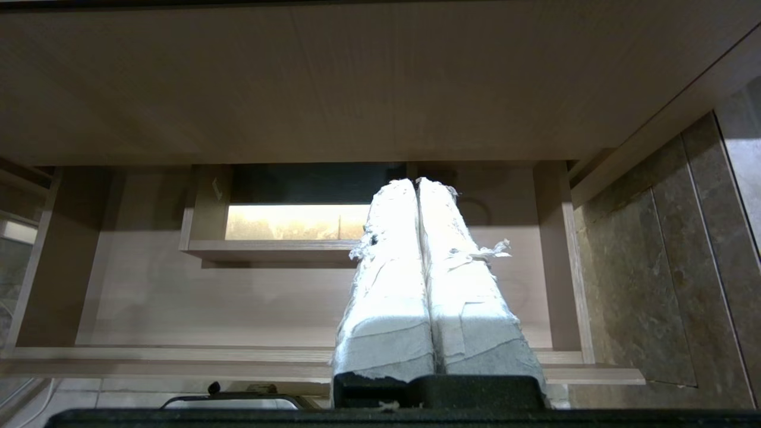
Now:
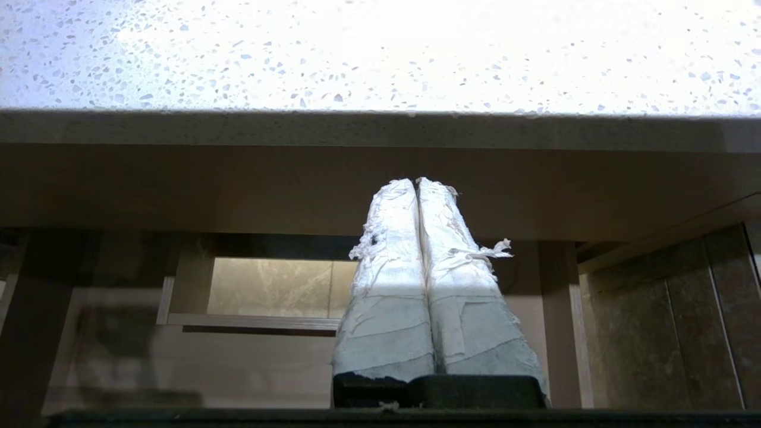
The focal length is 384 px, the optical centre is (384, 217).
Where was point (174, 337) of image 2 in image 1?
[195, 270]
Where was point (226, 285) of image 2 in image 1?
[241, 228]
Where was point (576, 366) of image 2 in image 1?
[571, 275]
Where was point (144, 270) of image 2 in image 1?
[164, 214]
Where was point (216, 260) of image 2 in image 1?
[231, 206]
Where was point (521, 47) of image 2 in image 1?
out of view
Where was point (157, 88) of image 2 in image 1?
out of view
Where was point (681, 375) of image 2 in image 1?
[667, 272]
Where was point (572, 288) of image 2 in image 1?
[565, 205]
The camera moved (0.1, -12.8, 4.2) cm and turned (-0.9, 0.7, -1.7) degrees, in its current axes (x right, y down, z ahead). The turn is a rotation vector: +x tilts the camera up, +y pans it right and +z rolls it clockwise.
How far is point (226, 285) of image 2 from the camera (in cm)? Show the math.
Same point in image 1: (241, 228)
Lens distortion: small
Without the rotation = (241, 228) rotated by (0.9, -0.7, 1.7) degrees = (235, 218)
Shift in y = 218 - 285 = -67 px
Pixels from centre = 218 - 217 = 1 px
Depth = (focal length * move down - pixels from centre * move ahead) / shift = (384 * (-12.8) - 1 * 4.2) / (-67) = (-4915.2 - 4.2) / (-67) = -4919.4 / (-67) = 73.4 cm
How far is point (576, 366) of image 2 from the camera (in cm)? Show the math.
Same point in image 1: (571, 275)
Lens distortion: small
Without the rotation = (571, 275) rotated by (0.9, -0.7, 1.7) degrees = (563, 274)
Shift in y = 274 - 366 = -92 px
Pixels from centre = 274 - 217 = 57 px
Depth = (focal length * move down - pixels from centre * move ahead) / shift = (384 * (-12.8) - 57 * 4.2) / (-92) = (-4915.2 - 239.4) / (-92) = -5154.6 / (-92) = 56.0 cm
